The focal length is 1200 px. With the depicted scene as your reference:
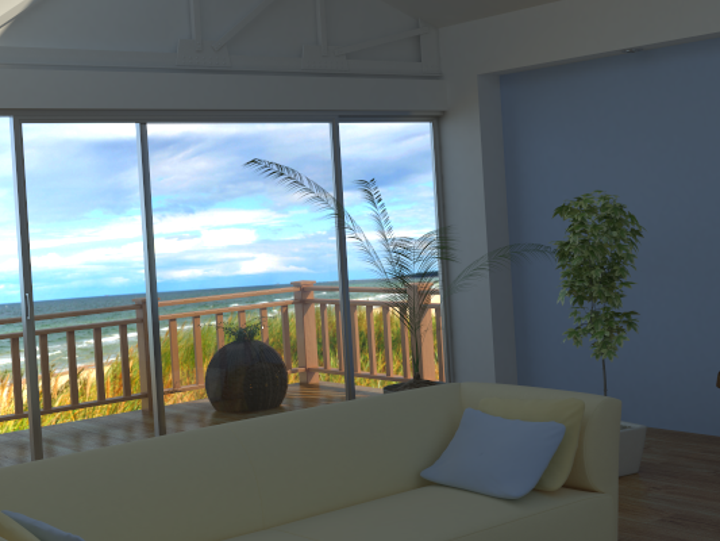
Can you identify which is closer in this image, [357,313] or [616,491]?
[616,491]

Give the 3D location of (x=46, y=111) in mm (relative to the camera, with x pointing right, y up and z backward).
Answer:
(-1623, 826, -6272)

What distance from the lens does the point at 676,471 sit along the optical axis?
5901 mm

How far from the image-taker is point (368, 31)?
7.62 m

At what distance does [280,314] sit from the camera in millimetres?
7195

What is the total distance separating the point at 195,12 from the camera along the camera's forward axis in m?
6.79

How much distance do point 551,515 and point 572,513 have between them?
99 millimetres

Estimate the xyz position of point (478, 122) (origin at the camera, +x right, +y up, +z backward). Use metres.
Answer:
(0.77, 0.96, -7.68)

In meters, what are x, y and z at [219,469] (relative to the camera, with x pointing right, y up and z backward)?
(-0.47, -0.67, -4.11)

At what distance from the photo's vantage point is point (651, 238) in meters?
6.89

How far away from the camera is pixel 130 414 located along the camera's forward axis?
21.7 feet

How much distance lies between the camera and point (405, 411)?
4664mm

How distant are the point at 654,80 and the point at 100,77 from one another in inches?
122

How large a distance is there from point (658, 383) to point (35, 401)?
11.4 feet

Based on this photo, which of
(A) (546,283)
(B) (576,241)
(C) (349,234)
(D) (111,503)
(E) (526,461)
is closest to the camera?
(D) (111,503)

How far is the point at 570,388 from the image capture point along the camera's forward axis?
24.6 ft

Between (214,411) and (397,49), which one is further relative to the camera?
(397,49)

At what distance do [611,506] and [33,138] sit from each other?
3593 millimetres

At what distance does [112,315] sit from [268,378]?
1.07m

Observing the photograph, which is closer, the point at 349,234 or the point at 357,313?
the point at 349,234

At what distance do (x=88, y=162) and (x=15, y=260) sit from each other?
6530 mm

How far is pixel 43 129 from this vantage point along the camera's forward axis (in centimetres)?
630

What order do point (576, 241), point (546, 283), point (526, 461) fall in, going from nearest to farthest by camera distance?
point (526, 461), point (576, 241), point (546, 283)
